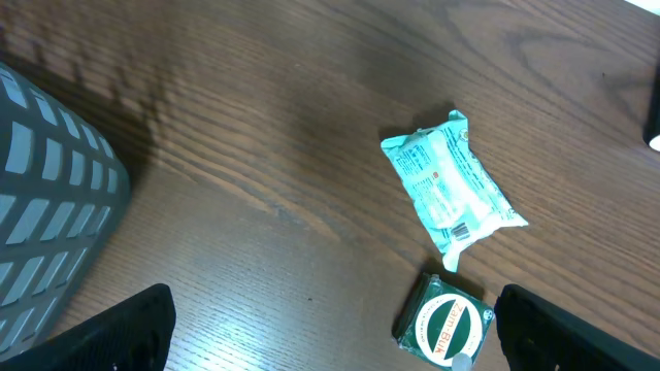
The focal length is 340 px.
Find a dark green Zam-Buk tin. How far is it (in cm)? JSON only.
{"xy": [440, 329], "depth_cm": 26.7}
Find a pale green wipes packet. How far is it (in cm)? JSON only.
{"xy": [464, 209], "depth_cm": 27.2}
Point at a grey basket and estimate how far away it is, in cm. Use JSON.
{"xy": [65, 192], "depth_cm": 18.0}
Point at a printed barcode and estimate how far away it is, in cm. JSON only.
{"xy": [459, 232], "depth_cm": 27.3}
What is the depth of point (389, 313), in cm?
28.9
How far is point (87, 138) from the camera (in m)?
0.208
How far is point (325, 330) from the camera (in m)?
0.282
